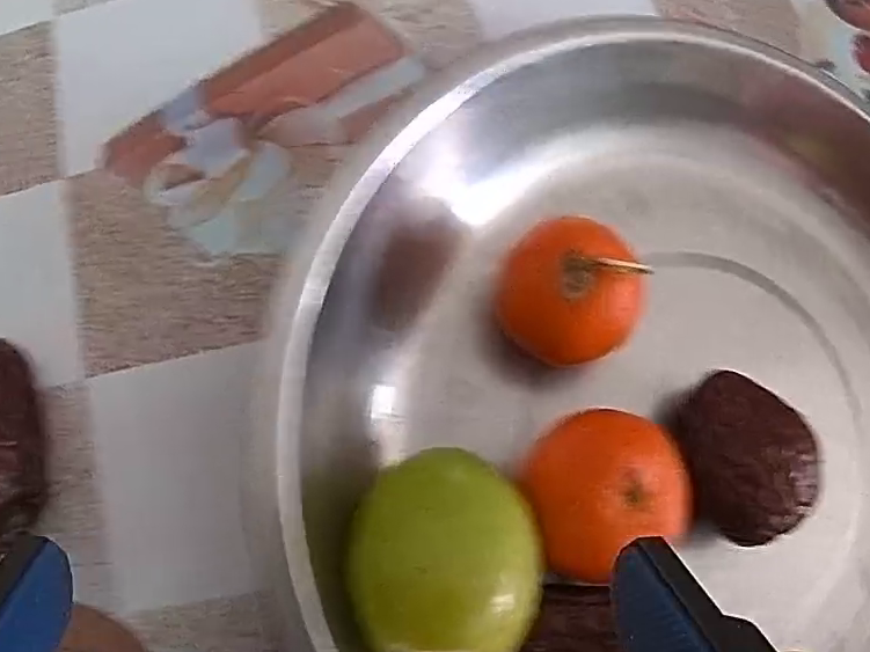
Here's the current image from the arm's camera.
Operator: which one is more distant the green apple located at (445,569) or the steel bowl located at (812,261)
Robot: steel bowl
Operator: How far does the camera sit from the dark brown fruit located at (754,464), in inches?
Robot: 6
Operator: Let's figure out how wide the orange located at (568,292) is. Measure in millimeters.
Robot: 34
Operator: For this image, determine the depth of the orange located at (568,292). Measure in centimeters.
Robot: 15
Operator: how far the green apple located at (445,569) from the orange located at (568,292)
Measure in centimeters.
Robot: 7
